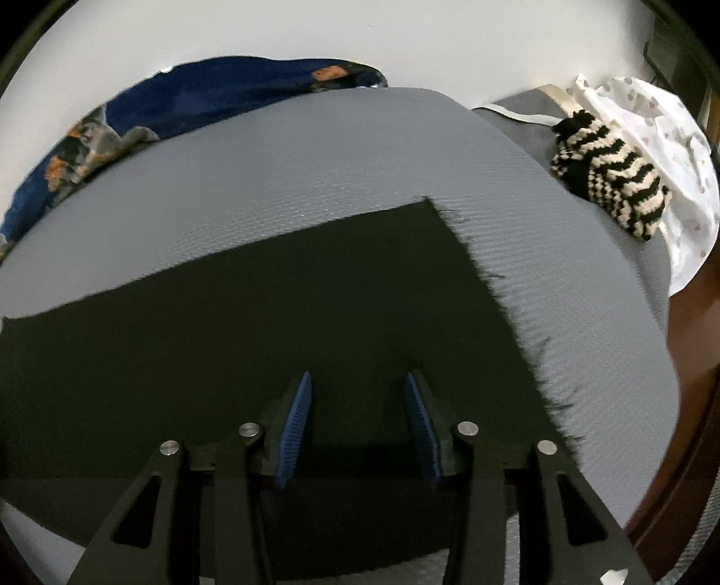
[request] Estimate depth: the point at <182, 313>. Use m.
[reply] roughly 0.141 metres
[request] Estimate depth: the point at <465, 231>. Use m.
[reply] roughly 0.177 metres
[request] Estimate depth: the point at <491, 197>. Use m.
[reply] roughly 0.200 metres
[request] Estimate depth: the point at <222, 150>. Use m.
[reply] roughly 0.252 metres
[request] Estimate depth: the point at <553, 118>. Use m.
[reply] roughly 0.378 metres
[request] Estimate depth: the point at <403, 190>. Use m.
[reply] roughly 0.199 metres
